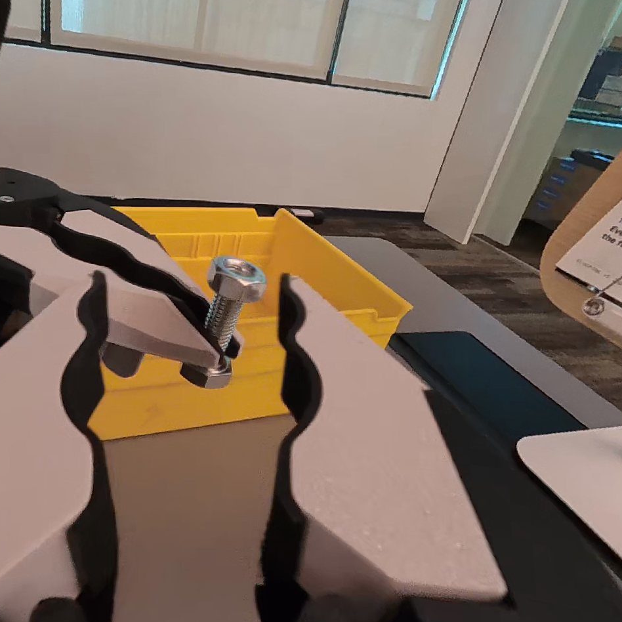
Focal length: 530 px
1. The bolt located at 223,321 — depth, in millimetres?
163 millimetres
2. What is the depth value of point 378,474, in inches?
3 inches
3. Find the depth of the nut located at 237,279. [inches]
6 inches
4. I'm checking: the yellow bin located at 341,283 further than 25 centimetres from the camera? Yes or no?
yes
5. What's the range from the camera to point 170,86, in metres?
2.67 metres
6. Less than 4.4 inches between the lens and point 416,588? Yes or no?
yes
